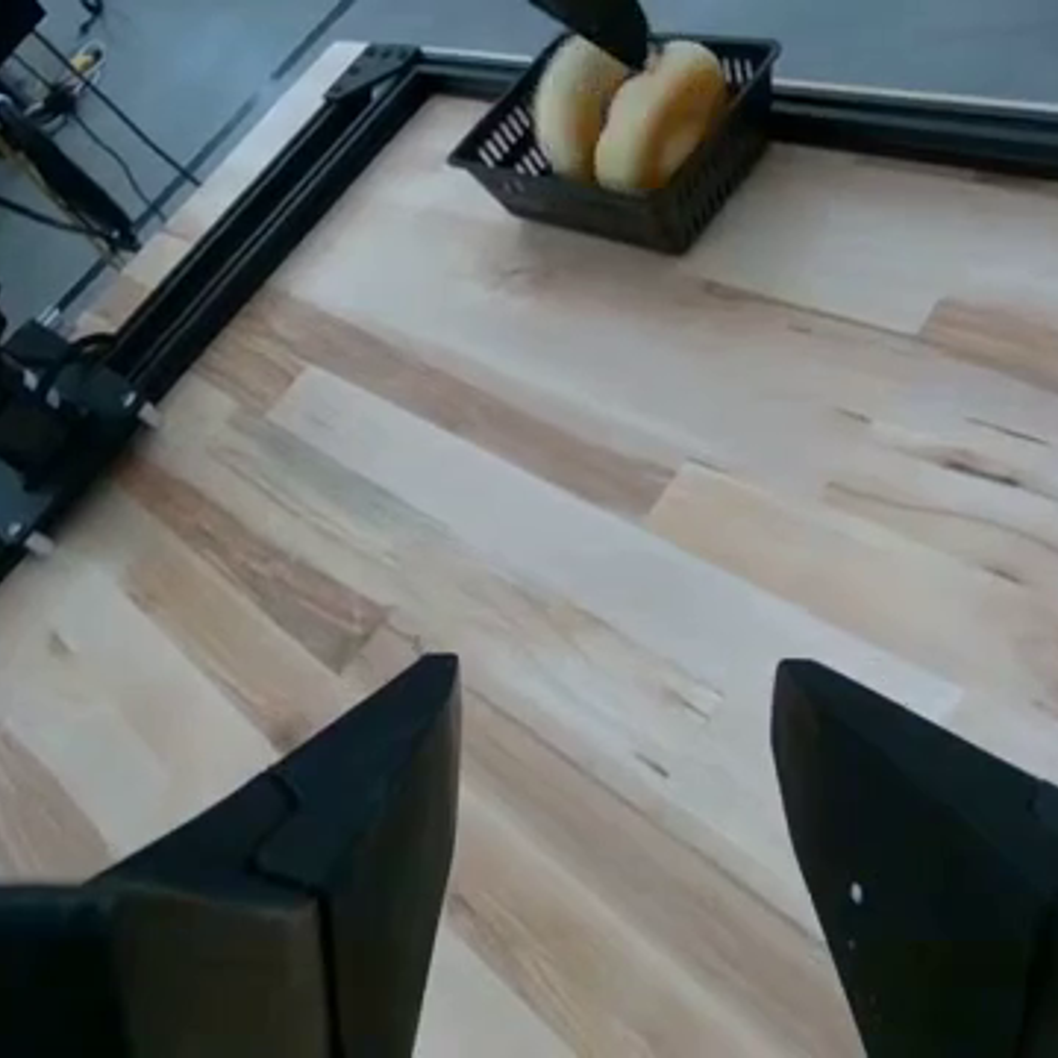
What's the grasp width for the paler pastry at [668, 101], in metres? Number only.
0.048
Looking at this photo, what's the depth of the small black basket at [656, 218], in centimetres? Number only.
48.0
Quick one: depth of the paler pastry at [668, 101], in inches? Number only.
18.4
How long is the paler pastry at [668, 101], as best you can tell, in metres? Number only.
0.082
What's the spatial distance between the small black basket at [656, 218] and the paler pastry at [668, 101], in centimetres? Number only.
5.5
